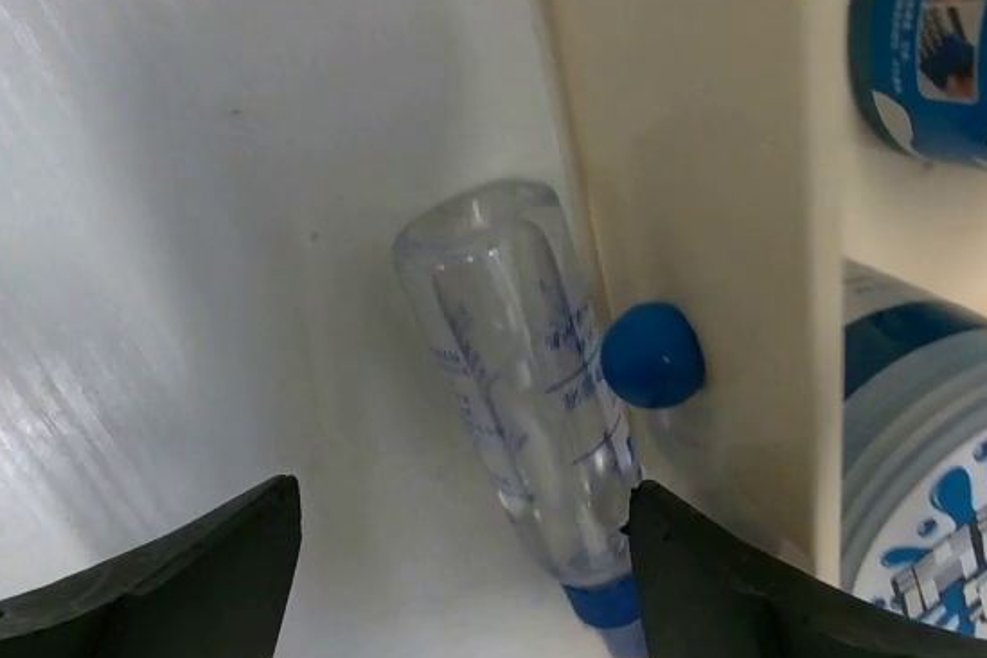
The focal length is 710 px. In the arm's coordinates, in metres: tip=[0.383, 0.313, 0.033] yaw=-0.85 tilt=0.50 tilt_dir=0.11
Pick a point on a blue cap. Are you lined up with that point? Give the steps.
Blue cap: at (649, 353)
Going straight down, the gripper lands at: (441, 452)
Offset right in the picture: about 0.027 m
Offset up in the picture: about 0.038 m
Picture right, in the arm's axes = (cos(yaw), sin(yaw)) = (cos(-0.85), sin(-0.85)) = (0.660, -0.751)
Picture up, in the arm's axes = (-sin(yaw), cos(yaw)) = (0.751, 0.660)
Move = offset right * picture right + offset up * picture up = 0.027 * (0.660, -0.751) + 0.038 * (0.751, 0.660) = (0.046, 0.005) m
Goal = tip + move = (0.383, 0.313) + (0.046, 0.005) = (0.429, 0.318) m
Distance to move = sqrt(0.046^2 + 0.005^2) = 0.046 m
Lined up (within 0.02 m)? 0.046 >= 0.02, so no
